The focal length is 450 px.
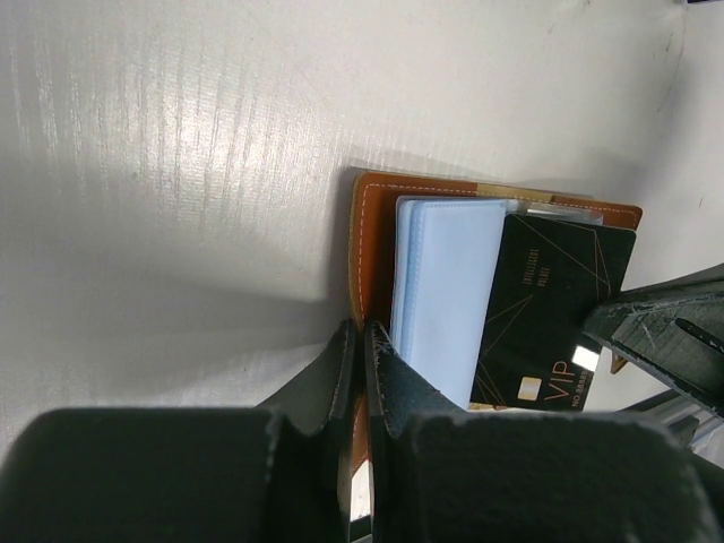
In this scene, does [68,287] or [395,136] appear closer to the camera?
[68,287]

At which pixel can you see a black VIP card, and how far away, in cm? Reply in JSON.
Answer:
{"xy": [543, 317], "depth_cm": 18.0}

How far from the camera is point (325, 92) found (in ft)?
0.398

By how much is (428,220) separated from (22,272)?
0.105 metres

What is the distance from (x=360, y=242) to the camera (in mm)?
139

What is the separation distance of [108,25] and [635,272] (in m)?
0.299

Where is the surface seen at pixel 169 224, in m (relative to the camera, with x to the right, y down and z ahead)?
(-0.047, -0.011, 0.105)

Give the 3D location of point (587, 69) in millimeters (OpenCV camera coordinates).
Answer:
(93, -87, 192)

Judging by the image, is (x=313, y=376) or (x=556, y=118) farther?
(x=556, y=118)

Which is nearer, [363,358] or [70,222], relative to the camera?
[70,222]

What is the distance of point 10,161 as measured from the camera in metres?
0.083

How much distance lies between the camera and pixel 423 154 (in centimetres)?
15.3

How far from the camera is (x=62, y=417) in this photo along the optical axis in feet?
0.115

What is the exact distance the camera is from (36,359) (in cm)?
9.7

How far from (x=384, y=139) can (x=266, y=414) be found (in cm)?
11.8

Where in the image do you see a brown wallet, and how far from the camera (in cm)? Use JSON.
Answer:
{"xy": [371, 243], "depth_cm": 14.2}

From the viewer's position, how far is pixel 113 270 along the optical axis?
10.1 cm

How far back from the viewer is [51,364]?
0.325 ft

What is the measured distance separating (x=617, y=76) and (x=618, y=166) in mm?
46
